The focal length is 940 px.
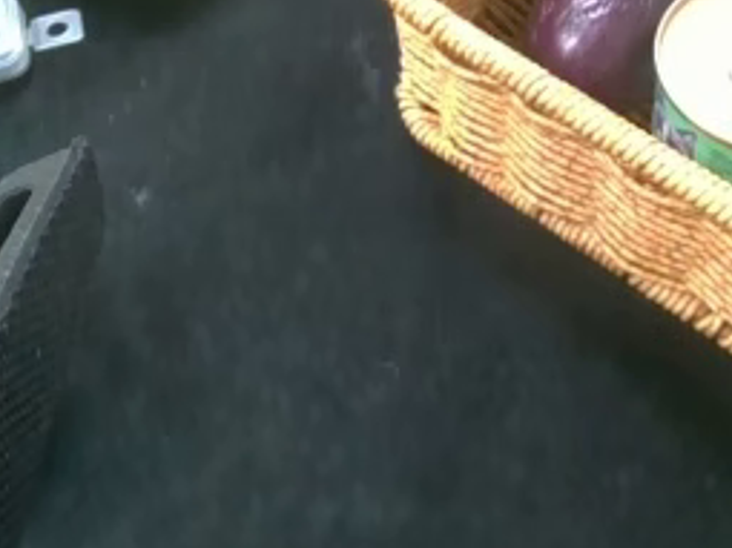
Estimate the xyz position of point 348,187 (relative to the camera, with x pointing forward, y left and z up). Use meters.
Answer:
(0.304, 0.006, 0.028)

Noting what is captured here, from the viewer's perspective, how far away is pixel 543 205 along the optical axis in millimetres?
280

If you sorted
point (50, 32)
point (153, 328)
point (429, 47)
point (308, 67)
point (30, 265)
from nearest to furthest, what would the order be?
point (30, 265) → point (429, 47) → point (153, 328) → point (308, 67) → point (50, 32)

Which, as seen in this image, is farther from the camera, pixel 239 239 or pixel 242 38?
pixel 242 38

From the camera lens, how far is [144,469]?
0.272 metres

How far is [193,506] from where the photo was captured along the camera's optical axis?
0.265 meters

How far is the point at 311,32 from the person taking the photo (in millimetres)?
333

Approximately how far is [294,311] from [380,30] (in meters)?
0.111

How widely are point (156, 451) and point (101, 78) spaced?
0.464 ft

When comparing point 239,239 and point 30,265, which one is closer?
point 30,265

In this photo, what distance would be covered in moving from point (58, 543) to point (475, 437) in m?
0.121

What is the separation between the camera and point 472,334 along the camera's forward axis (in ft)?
0.908

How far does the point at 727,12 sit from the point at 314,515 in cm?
18.5

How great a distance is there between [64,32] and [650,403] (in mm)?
246

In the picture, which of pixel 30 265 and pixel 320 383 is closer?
pixel 30 265

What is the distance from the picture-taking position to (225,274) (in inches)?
11.62

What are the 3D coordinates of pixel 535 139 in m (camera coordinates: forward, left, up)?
(0.255, -0.046, 0.037)

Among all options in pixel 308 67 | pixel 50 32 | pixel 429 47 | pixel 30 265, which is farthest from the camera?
pixel 50 32

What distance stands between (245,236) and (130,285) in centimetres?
3.9

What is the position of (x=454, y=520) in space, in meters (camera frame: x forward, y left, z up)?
(0.255, -0.024, -0.066)

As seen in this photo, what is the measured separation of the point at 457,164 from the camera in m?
0.298

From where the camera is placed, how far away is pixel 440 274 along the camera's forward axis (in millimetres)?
287

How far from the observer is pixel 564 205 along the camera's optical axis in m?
0.271
